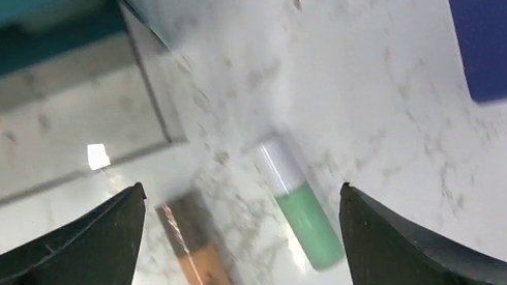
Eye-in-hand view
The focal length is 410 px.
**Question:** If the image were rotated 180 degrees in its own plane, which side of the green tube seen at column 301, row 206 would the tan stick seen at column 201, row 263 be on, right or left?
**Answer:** Right

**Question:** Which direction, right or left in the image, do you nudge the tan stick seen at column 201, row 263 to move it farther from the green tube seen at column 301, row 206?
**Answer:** Left

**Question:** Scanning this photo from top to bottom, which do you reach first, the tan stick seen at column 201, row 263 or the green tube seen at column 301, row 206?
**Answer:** The green tube

